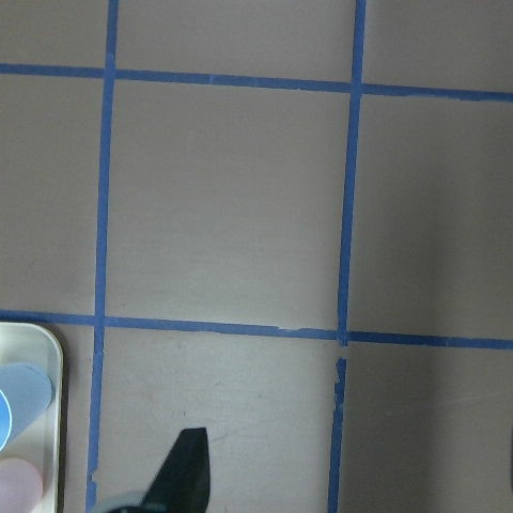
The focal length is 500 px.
The IKEA cup at (x=13, y=392) lies roughly 37.4 centimetres from the fingertips.
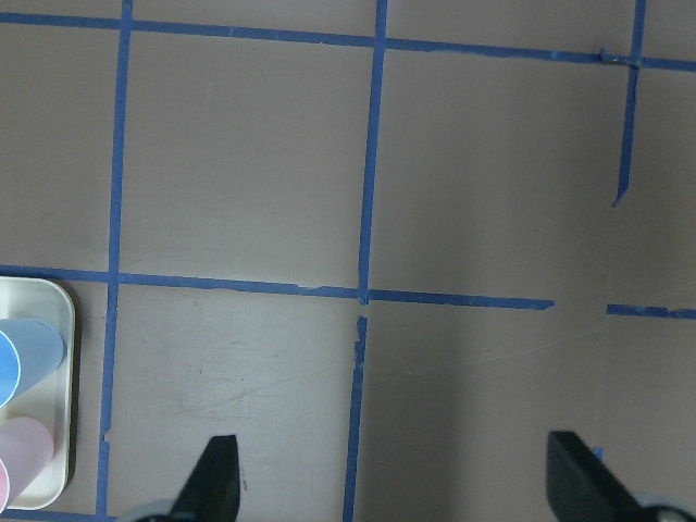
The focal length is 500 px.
The IKEA cup at (x=33, y=348) lies roughly 38.4 centimetres from the fingertips.
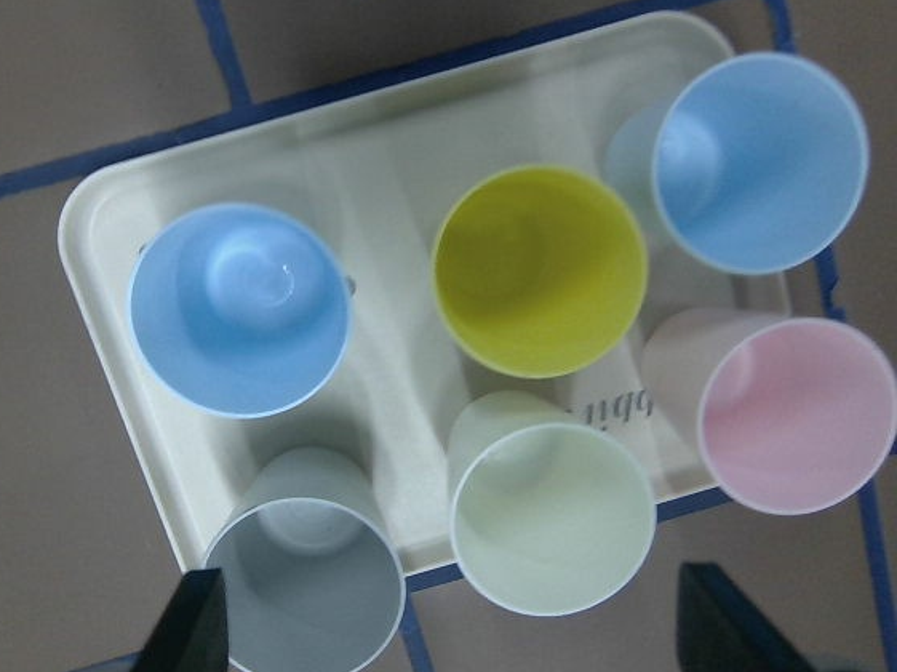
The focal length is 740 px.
The IKEA cup at (x=785, y=402) lies roughly 19.6 centimetres from the fingertips.
